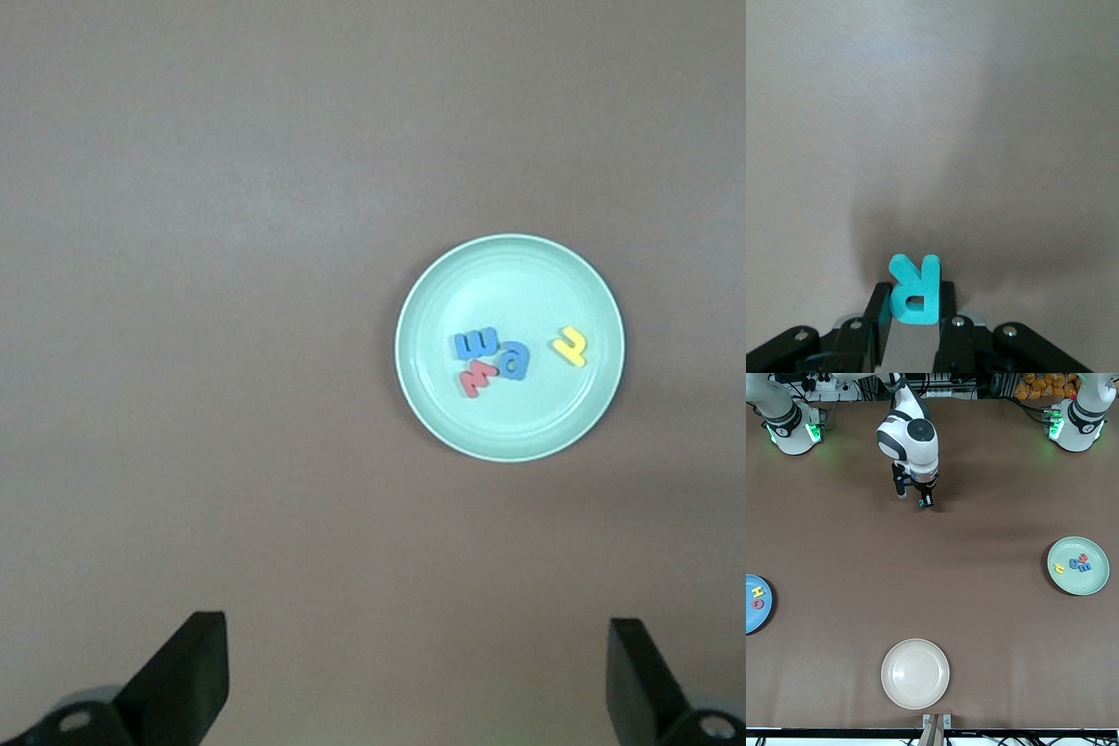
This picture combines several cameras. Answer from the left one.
distance from fingertips to the green plate at pixel (505, 423): 435 millimeters
